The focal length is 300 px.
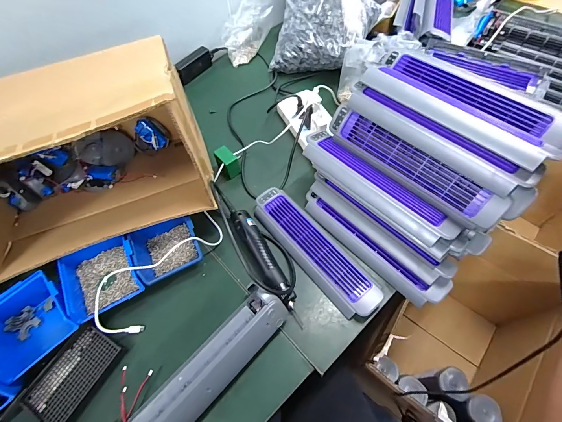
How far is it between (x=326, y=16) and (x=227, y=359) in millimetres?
799

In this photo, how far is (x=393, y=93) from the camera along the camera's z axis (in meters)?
0.48

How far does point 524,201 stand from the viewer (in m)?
0.42

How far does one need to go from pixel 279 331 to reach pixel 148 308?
245 millimetres

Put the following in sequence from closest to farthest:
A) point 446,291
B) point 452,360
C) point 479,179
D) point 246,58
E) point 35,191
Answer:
point 479,179
point 446,291
point 35,191
point 246,58
point 452,360

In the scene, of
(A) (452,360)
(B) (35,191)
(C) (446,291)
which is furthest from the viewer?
(A) (452,360)

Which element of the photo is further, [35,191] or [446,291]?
[35,191]

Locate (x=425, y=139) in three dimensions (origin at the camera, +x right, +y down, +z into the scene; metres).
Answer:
(0.226, -0.111, 0.465)

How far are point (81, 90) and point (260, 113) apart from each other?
393 millimetres

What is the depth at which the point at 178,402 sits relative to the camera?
0.40 meters

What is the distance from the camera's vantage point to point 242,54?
0.89 metres

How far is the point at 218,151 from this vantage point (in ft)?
2.15

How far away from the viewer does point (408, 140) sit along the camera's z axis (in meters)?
0.48

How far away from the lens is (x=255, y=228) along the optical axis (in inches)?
22.61

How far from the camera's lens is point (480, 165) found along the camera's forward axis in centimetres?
41.3

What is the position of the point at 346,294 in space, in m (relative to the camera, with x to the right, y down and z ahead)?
(0.111, 0.142, 0.505)

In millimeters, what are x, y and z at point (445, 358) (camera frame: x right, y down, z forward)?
(627, 560, 1131)

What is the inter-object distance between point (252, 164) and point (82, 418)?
56.0 centimetres

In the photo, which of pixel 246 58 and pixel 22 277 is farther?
pixel 246 58

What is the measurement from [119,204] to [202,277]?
24.3 cm

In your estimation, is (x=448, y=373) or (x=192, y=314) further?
(x=448, y=373)

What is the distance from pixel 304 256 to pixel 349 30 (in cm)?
58.0

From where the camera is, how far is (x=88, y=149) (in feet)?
2.19
